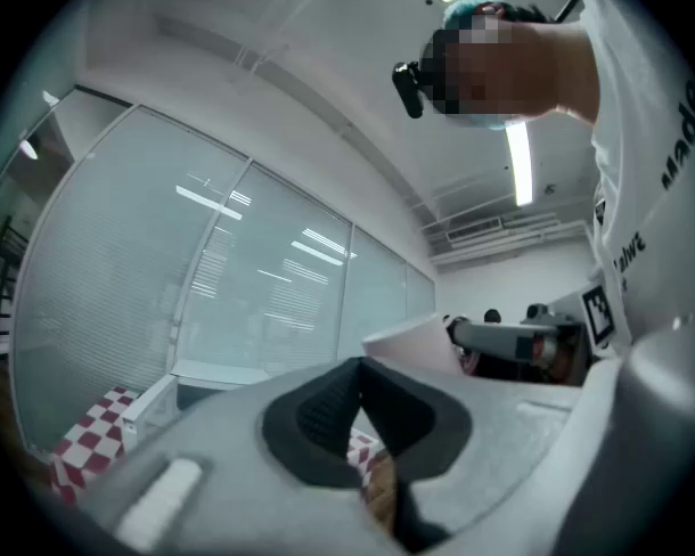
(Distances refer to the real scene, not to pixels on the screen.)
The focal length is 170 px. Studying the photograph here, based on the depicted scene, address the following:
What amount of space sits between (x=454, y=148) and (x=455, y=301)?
9.019ft

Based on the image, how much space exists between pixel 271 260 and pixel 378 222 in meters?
1.628

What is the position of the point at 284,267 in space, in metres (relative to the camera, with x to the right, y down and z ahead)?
(-0.513, -0.087, 1.346)

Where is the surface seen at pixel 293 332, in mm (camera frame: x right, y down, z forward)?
(-431, 433, 1305)

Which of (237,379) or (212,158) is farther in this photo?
(212,158)

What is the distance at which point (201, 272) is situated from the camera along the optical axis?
924 mm

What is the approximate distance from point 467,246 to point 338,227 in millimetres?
2644

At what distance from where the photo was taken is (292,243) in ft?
4.690

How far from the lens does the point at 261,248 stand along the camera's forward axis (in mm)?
1239

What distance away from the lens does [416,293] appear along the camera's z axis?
276.4cm

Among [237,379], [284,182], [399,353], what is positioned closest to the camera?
[399,353]

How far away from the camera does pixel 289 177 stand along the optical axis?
1.468m

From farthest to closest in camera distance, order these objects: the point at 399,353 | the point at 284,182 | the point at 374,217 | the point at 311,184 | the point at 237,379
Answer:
the point at 374,217 → the point at 311,184 → the point at 284,182 → the point at 237,379 → the point at 399,353

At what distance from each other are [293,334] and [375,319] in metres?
1.016

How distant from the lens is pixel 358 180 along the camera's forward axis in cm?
220.5

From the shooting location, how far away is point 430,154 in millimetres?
2058

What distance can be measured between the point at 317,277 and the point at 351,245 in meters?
0.605

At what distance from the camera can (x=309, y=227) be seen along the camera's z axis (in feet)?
5.166

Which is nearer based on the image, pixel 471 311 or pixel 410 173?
pixel 410 173

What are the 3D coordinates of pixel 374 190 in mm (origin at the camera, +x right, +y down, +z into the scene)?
(406, -1328, 2426)

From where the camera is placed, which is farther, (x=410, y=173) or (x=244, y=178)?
(x=410, y=173)

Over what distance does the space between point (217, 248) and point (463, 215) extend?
382.4cm

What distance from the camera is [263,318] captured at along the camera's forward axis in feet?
3.833
